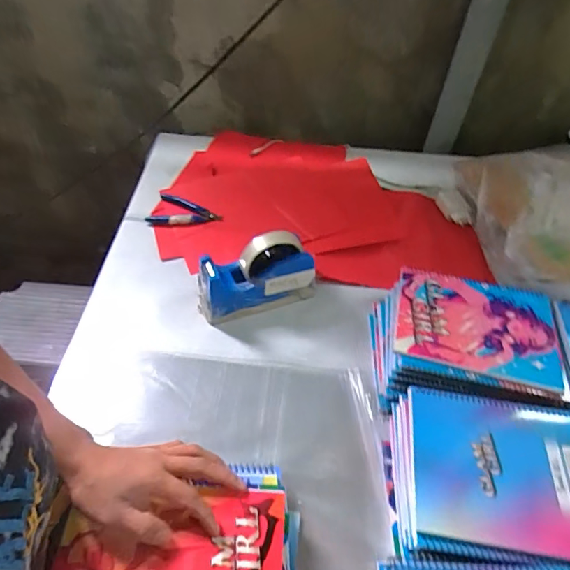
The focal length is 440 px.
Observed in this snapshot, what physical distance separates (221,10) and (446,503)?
3.124 ft

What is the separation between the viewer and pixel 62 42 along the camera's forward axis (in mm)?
877

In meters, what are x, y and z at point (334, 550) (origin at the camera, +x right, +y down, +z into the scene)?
(0.051, 0.272, 0.449)

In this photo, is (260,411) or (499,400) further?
(260,411)

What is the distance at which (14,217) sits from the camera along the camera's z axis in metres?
1.27

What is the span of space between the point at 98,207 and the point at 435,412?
3.582 feet

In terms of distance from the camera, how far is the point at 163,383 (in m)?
0.55

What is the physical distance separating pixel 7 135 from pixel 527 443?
124.3 cm

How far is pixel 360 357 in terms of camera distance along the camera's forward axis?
0.58 meters

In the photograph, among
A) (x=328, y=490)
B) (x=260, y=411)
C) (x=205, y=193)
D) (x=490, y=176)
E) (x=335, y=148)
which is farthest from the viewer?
(x=335, y=148)

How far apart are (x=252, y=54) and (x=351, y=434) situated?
0.70 m

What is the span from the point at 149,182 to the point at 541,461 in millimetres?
714

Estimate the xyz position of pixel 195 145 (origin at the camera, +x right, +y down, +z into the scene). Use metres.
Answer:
(-0.177, -0.277, 0.871)

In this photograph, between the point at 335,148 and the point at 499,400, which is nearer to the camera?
the point at 499,400

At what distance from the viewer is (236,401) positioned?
1.799ft

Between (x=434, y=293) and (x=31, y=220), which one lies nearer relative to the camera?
(x=434, y=293)

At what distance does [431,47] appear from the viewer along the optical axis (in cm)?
86.0

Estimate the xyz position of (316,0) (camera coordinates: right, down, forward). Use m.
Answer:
(0.050, -0.462, 0.711)

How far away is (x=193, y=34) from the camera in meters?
0.83

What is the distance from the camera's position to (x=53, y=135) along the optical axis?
1.07 m

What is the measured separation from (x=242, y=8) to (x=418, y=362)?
0.79 m

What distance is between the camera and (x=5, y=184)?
1.19 m

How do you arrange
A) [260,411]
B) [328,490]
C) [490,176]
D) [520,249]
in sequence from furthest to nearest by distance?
[490,176]
[520,249]
[260,411]
[328,490]
